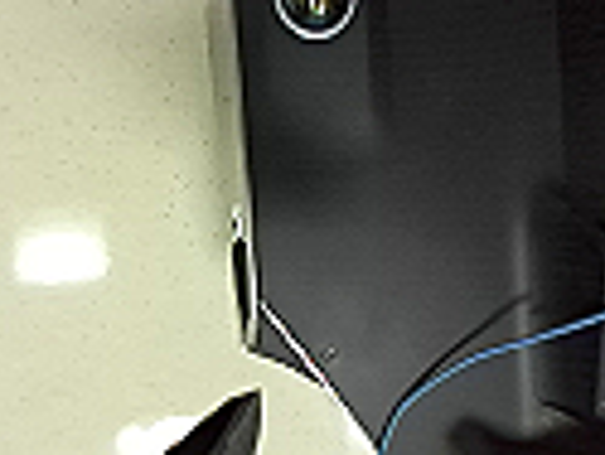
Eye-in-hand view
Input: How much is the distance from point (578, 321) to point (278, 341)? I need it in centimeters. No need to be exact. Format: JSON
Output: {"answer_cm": 20}
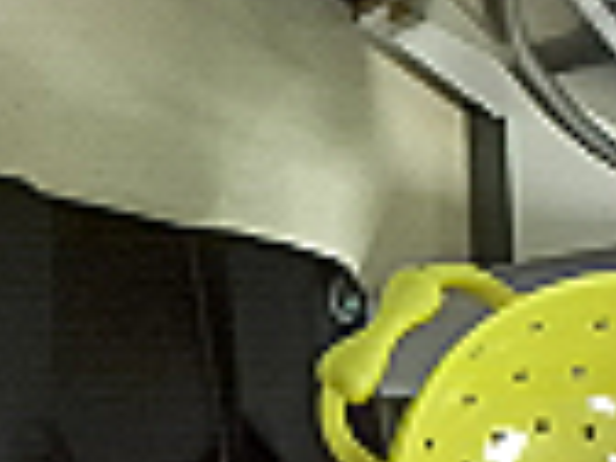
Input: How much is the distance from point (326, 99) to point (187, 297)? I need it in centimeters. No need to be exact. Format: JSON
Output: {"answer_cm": 78}
